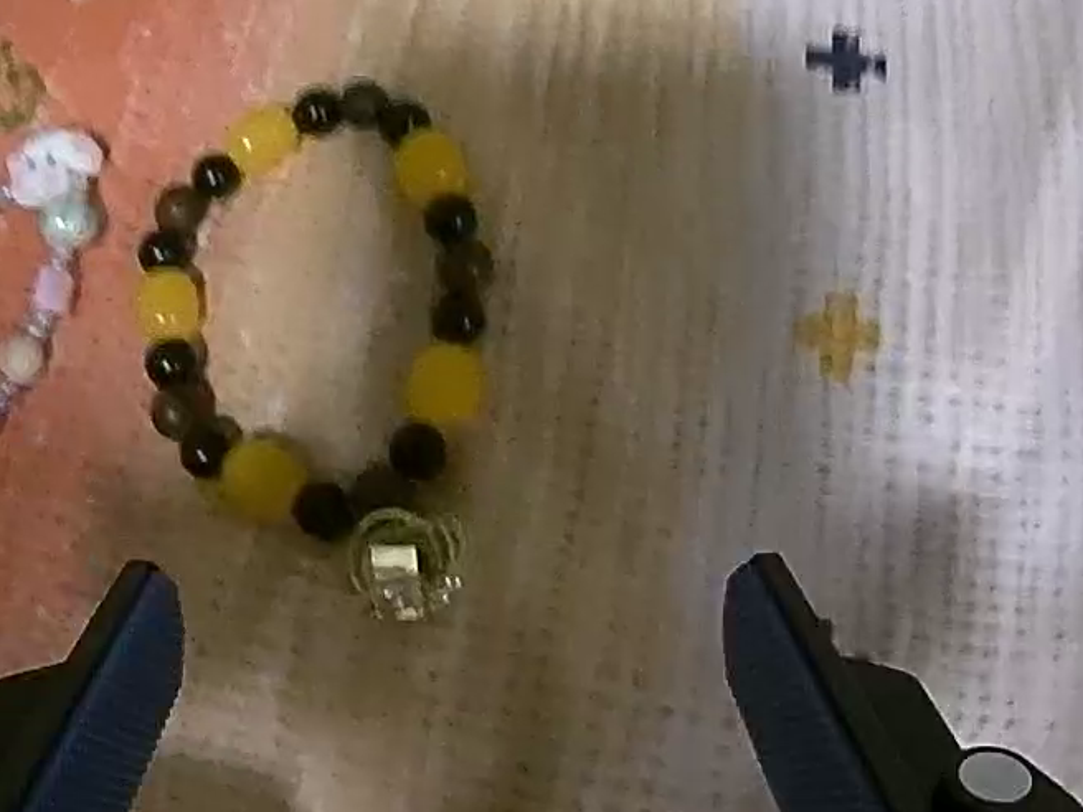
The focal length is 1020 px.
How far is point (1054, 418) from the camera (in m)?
0.154
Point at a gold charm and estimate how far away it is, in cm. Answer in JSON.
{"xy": [403, 553], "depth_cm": 16.0}
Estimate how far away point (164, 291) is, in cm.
18.5
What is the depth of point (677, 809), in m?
0.140
